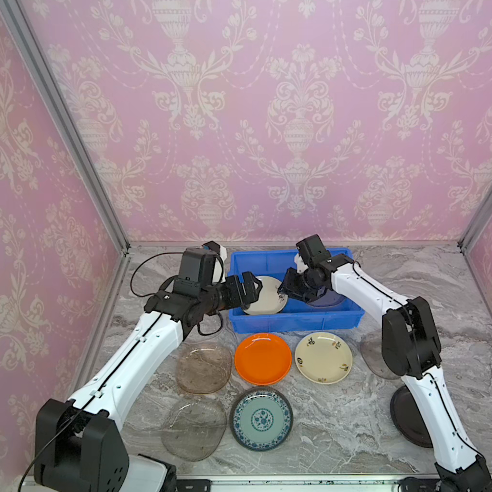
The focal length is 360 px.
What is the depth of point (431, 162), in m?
1.030
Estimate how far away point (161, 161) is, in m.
1.034
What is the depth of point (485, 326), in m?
1.025
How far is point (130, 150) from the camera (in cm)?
100.8
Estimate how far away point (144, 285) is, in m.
1.130
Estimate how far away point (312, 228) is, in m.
1.227
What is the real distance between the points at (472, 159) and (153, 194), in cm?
95.2
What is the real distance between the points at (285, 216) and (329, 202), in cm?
14.8
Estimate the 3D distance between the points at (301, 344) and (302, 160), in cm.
52.0
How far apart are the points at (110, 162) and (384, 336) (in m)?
0.894
